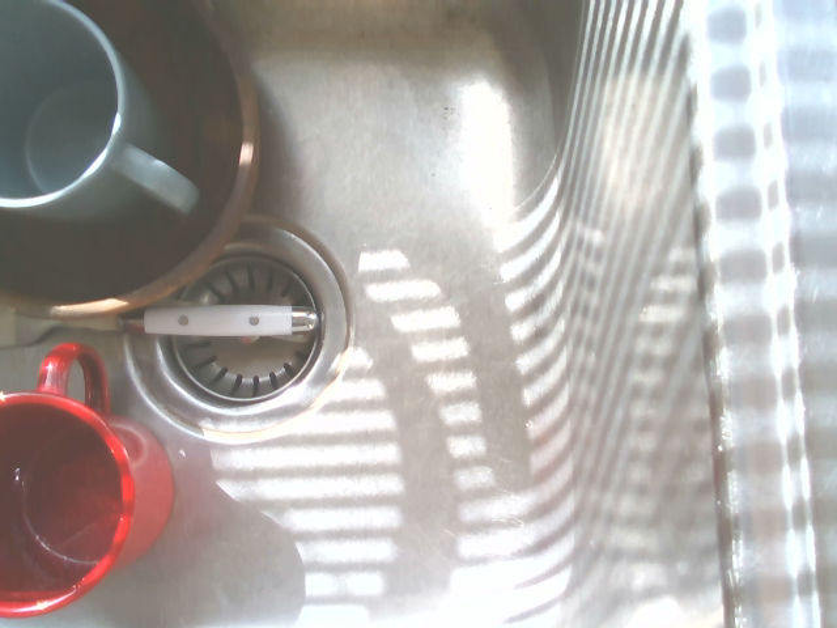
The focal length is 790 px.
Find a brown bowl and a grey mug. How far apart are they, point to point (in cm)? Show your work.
Brown bowl: pixel (222, 170), depth ≈ 38.3 cm
Grey mug: pixel (64, 111), depth ≈ 40.6 cm
Difference across the image ≈ 9.2 cm
Depth difference = 40.6 - 38.3 = 2.3 cm
Distance = √(difference across the image² + depth difference²) = √(9.2² + 2.3²) = 9.5 cm
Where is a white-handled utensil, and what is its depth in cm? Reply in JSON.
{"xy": [222, 319], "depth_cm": 40.2}
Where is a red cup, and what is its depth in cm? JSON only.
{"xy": [64, 503], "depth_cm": 40.2}
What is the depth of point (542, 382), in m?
0.40
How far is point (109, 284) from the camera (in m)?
0.39
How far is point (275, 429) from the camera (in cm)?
40.6
